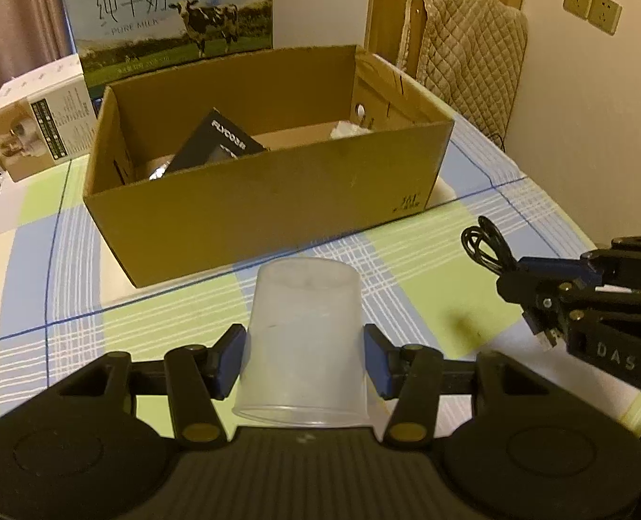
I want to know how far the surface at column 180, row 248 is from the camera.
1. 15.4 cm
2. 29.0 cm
2. 29.0 cm
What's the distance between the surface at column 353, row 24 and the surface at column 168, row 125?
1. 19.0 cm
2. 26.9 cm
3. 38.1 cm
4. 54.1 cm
4. 54.1 cm
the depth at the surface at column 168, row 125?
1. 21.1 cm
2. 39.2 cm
2. 39.2 cm
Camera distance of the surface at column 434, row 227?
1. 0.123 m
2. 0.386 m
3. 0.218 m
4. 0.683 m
2. 0.386 m
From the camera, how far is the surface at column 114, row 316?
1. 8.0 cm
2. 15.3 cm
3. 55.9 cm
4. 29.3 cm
4. 29.3 cm
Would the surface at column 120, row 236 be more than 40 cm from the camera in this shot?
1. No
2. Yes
1. No
